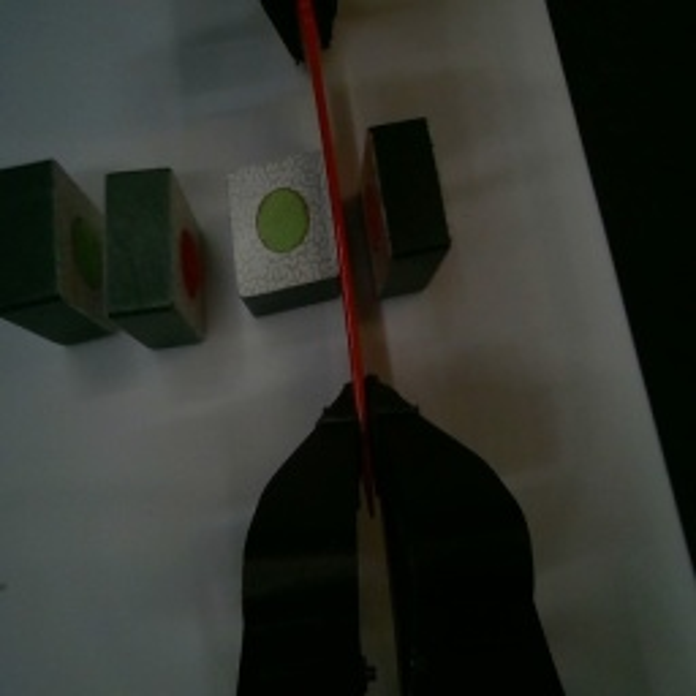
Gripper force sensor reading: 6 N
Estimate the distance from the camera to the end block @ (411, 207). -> Approximately 4.6 in.
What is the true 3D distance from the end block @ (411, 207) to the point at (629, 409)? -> Approximately 3.8 in.
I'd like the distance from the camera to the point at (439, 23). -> Approximately 6.5 in.
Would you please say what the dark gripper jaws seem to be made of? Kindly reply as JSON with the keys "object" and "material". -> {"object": "gripper jaws", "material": "plastic"}
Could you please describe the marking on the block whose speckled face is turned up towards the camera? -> It has a green oval spot on a speckled, silvery-grey face.
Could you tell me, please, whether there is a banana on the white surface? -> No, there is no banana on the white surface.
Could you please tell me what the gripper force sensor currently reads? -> It reads 6 N.
